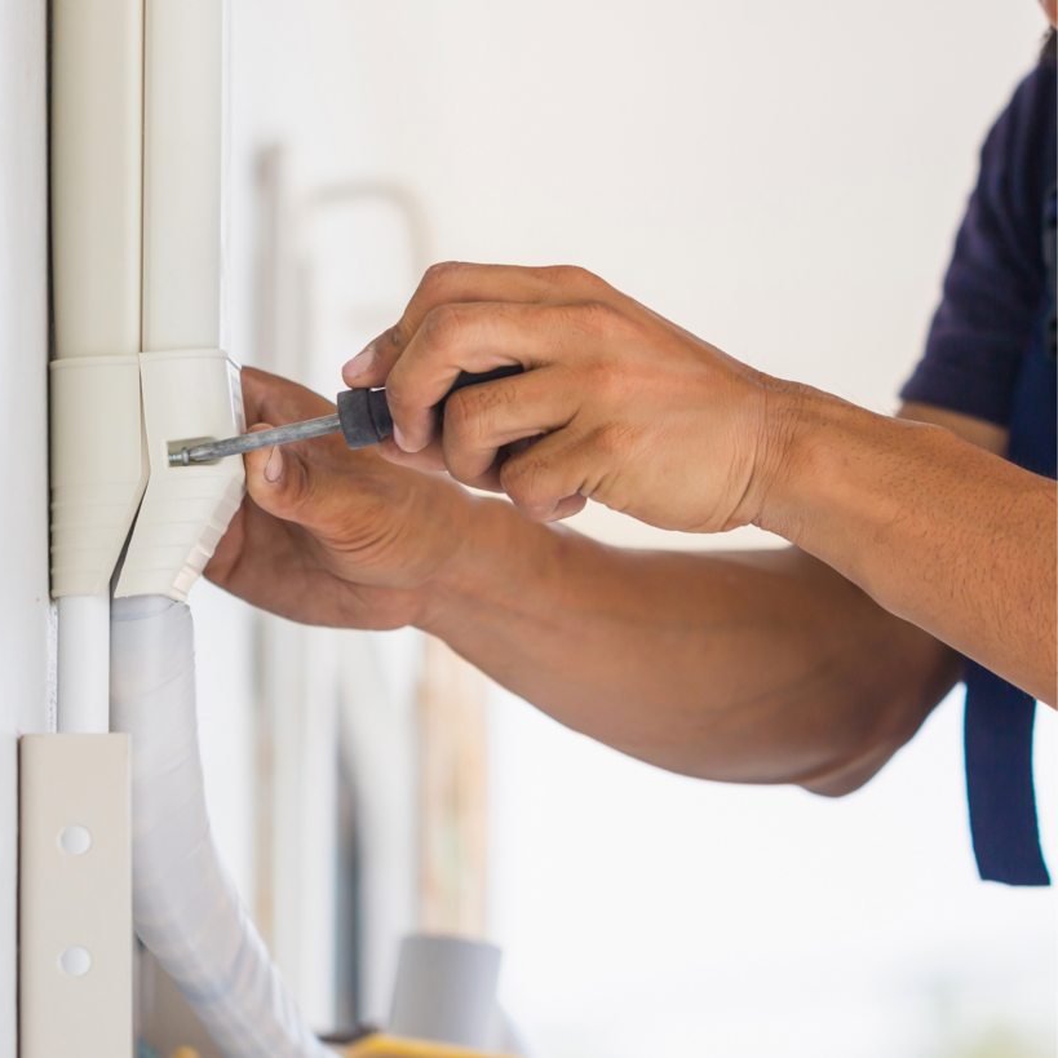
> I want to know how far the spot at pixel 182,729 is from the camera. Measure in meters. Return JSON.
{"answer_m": 0.587}
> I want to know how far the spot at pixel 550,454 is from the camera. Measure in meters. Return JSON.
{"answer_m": 0.571}
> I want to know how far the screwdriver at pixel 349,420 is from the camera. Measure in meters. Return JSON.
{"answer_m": 0.574}
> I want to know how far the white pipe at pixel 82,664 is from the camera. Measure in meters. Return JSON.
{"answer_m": 0.552}
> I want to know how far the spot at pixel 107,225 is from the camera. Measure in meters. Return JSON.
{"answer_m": 0.552}
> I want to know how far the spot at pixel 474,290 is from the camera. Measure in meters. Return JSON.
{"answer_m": 0.559}
